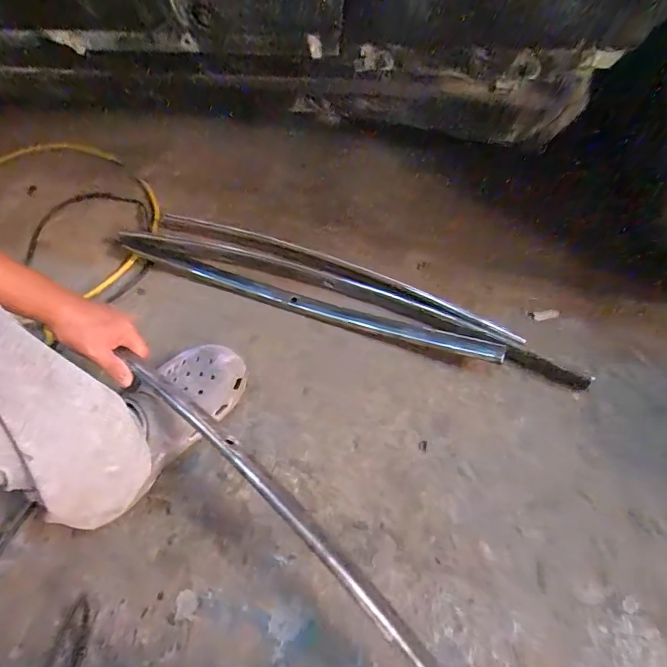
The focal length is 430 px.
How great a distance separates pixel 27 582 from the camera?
0.534 m

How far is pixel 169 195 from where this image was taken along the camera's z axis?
929 millimetres

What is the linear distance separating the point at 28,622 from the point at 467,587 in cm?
52.4

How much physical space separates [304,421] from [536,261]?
427 mm

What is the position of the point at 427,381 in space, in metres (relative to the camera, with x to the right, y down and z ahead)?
(0.138, 0.070, 0.630)

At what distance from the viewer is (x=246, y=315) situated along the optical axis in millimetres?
726

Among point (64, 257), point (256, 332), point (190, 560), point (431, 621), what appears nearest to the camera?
point (431, 621)

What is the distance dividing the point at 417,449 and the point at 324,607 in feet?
0.730

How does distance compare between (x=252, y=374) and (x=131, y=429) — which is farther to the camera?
(x=252, y=374)

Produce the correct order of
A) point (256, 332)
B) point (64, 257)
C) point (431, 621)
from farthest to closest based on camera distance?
point (64, 257) > point (256, 332) > point (431, 621)

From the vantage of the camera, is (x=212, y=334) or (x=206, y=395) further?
(x=212, y=334)

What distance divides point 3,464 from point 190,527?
262mm

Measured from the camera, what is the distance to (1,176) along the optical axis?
0.904 meters

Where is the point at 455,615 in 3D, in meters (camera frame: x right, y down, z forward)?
(0.138, 0.319, 0.485)

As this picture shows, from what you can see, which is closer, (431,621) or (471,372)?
(431,621)

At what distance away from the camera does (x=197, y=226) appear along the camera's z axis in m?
0.820

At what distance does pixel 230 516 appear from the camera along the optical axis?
22.08 inches

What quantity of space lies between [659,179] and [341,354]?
45.8 cm

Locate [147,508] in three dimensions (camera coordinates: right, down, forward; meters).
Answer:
(-0.251, 0.235, 0.576)

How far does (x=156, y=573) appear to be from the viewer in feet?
1.744

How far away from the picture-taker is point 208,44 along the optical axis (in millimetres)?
549

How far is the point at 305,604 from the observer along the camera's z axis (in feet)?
1.638

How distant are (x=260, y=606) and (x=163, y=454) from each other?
22.1 cm
